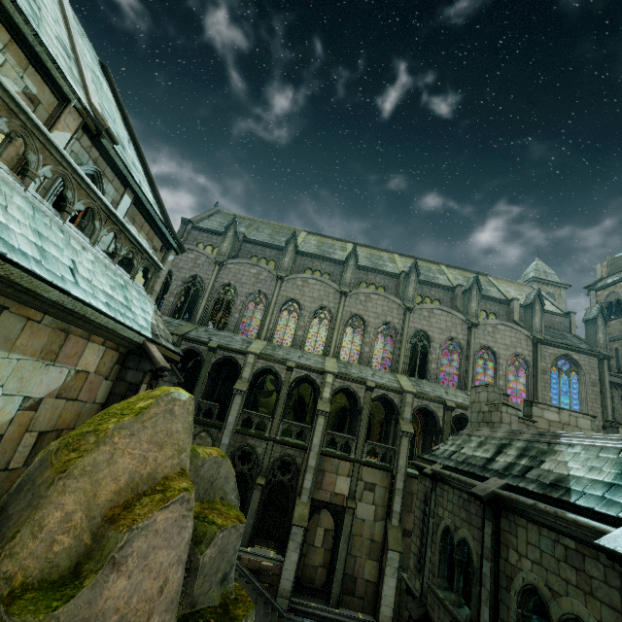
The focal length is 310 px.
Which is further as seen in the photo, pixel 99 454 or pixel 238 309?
pixel 238 309

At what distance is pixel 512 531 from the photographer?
24.6 feet

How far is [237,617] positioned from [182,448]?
3.17 meters

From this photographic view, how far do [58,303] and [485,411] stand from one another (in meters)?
13.8

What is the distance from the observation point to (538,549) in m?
6.68

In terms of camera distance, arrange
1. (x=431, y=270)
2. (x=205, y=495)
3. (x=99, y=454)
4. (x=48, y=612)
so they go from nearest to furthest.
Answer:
(x=48, y=612)
(x=99, y=454)
(x=205, y=495)
(x=431, y=270)

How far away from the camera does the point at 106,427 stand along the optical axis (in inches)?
211

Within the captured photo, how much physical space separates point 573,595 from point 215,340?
22.4 metres

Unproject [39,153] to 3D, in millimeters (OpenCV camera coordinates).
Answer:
(-4893, -2845, 5602)

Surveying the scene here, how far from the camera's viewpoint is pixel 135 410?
594 centimetres

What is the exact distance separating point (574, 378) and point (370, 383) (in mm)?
21662

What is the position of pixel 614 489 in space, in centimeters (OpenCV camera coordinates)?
(586, 344, 600)

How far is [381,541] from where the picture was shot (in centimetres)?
2000

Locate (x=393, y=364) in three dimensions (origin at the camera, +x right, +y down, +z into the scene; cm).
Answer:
(713, 468, 2700)

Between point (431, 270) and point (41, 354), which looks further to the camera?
point (431, 270)

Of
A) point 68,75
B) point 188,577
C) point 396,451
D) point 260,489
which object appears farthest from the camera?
point 396,451

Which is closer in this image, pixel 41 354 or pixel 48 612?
pixel 48 612

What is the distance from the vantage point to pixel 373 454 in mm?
39438

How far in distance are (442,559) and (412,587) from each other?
8.91ft

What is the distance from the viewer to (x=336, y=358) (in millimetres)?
26891

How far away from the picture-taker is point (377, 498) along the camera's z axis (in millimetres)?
20797

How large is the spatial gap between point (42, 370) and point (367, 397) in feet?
66.0

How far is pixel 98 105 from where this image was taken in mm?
9992
